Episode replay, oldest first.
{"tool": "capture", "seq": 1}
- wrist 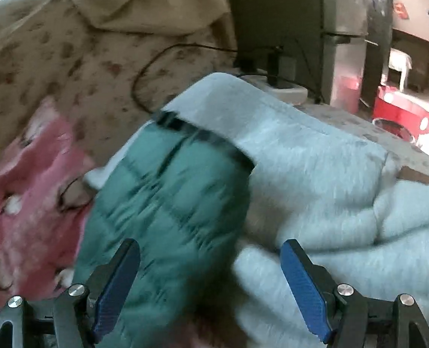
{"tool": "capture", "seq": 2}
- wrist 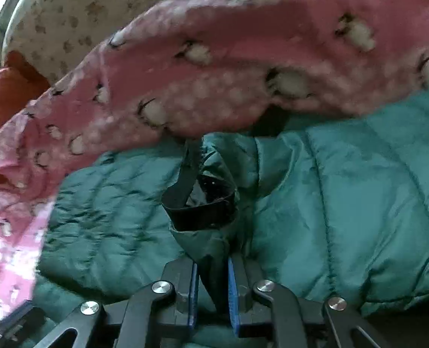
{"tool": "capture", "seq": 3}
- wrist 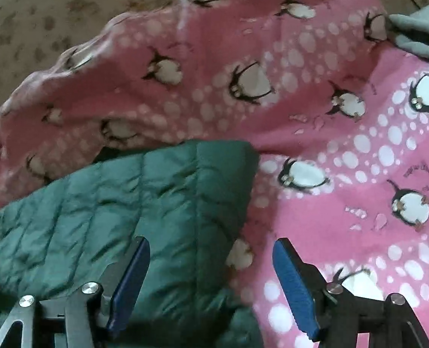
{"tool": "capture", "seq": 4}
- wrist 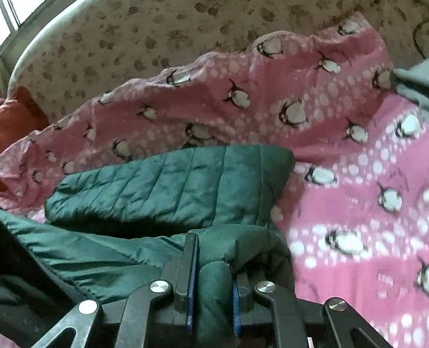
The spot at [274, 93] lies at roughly 15 in from the camera.
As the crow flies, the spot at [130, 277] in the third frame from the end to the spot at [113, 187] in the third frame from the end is 5 in.
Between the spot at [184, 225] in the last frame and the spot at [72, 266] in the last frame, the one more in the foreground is the spot at [72, 266] in the last frame.
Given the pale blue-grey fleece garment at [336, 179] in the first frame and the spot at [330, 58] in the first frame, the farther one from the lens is the spot at [330, 58] in the first frame.
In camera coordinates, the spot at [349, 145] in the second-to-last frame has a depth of 9 in.
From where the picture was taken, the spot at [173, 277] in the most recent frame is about 3 in away.
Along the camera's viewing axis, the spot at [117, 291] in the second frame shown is 6 in out.
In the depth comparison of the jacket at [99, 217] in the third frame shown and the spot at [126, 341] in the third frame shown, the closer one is the spot at [126, 341] in the third frame shown.
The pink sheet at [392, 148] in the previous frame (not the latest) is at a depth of 7 in.
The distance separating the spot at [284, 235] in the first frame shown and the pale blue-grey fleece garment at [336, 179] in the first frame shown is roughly 2 in.
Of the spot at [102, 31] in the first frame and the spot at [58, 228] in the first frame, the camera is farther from the spot at [102, 31] in the first frame.
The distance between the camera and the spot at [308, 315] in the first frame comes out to 3 in.
